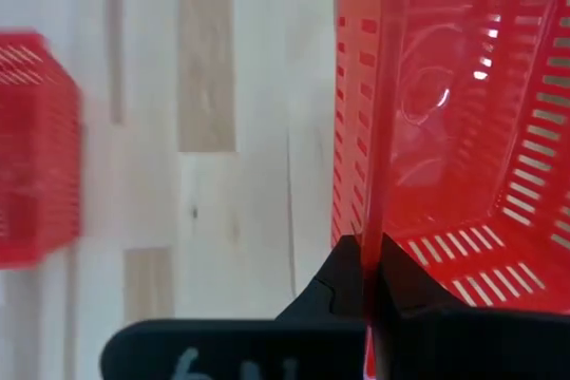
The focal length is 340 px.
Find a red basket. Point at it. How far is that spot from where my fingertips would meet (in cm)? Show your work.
Where the fingertips would meet: at (355, 250), depth ≈ 10.9 cm
Red basket: at (22, 100), depth ≈ 27.4 cm
Ahead = object depth - fingertip depth = 27.4 - 10.9 = 16.5 cm
Right of the fingertips ≈ -25.4 cm
Down from the fingertips ≈ -9.3 cm
Straight-line distance = sqrt(ahead^2 + right^2 + down^2) = sqrt(16.5^2 + (-25.4)^2 + (-9.3)^2) = 31.7 cm
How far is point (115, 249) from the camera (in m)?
0.267
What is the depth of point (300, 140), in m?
0.283
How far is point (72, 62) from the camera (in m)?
0.279
